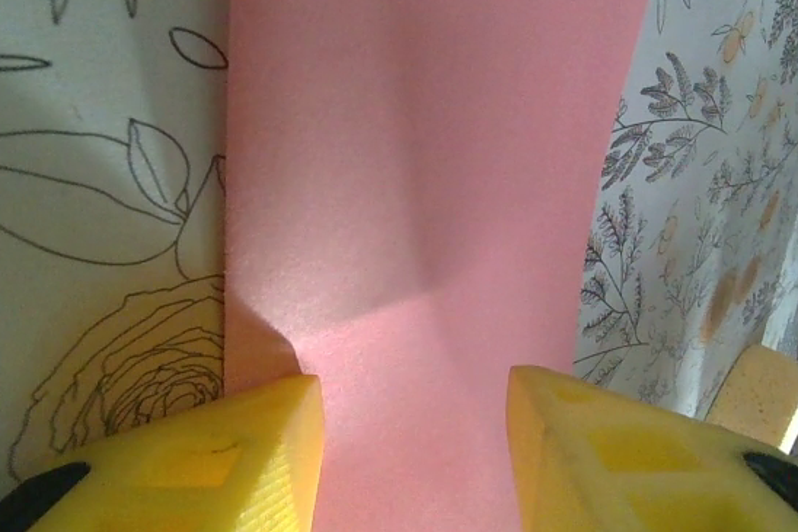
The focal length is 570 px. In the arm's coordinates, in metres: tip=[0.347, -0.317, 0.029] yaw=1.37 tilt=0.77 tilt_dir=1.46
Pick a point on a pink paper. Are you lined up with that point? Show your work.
Pink paper: at (434, 45)
Spot straight below the gripper: (374, 369)
Error right in the picture ≈ 0.014 m
Error up in the picture ≈ 0.054 m
Picture right, in the arm's axes = (cos(yaw), sin(yaw)) = (cos(1.37), sin(1.37)) = (0.199, 0.980)
Picture up, in the arm's axes = (-sin(yaw), cos(yaw)) = (-0.980, 0.199)
Move = error right × picture right + error up × picture up = 0.014 × (0.199, 0.980) + 0.054 × (-0.980, 0.199) = (-0.050, 0.024) m
New position = tip + move = (0.347, -0.317) + (-0.050, 0.024) = (0.297, -0.293) m
Length of the move = √((-0.050)² + 0.024²) = 0.055 m
Lined up (within 0.02 m)? 0.055 ≥ 0.02, so no
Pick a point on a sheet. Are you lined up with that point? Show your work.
Sheet: at (69, 38)
Spot straight below the gripper: (374, 369)
Error right in the picture ≈ -0.036 m
Error up in the picture ≈ 0.060 m
Picture right, in the arm's axes = (cos(yaw), sin(yaw)) = (cos(1.37), sin(1.37)) = (0.199, 0.980)
Picture up, in the arm's axes = (-sin(yaw), cos(yaw)) = (-0.980, 0.199)
Move = error right × picture right + error up × picture up = -0.036 × (0.199, 0.980) + 0.060 × (-0.980, 0.199) = (-0.066, -0.023) m
New position = tip + move = (0.347, -0.317) + (-0.066, -0.023) = (0.281, -0.340) m
Length of the move = √((-0.066)² + (-0.023)²) = 0.070 m
Lined up (within 0.02 m)? 0.070 ≥ 0.02, so no
